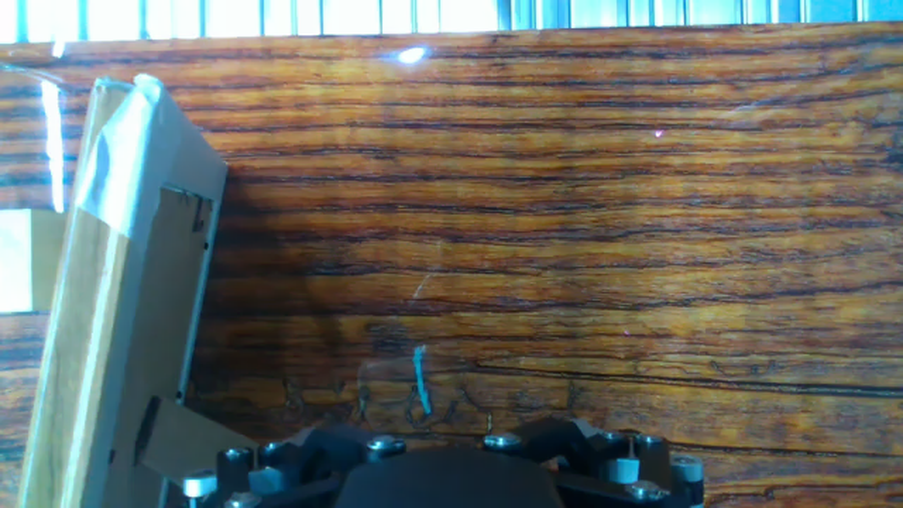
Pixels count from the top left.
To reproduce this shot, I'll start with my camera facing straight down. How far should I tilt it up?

~1°

